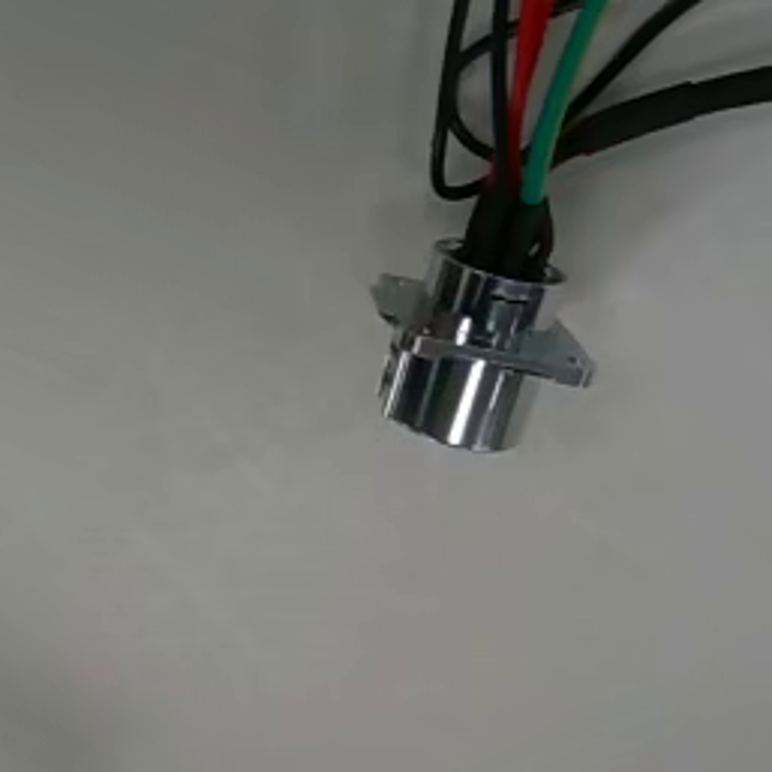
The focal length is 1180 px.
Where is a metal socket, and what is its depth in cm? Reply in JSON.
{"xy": [464, 355], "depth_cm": 18.8}
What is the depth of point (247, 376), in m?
0.257
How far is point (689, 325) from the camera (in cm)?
20.0
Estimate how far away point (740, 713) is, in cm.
25.4
